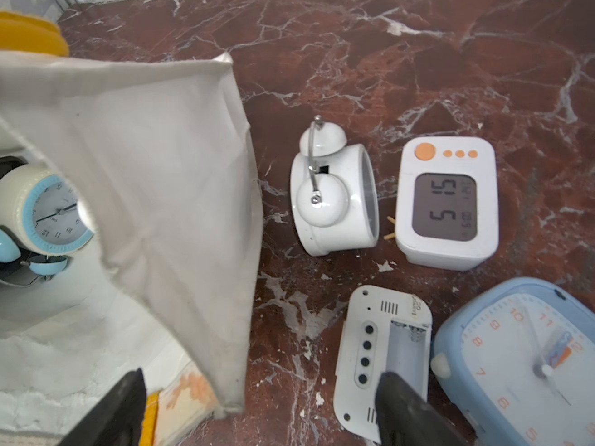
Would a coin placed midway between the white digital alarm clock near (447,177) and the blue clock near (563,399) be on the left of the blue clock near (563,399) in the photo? Yes.
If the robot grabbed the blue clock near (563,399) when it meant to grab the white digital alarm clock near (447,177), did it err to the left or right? Right.
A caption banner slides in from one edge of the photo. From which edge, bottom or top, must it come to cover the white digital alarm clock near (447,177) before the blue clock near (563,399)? Top.
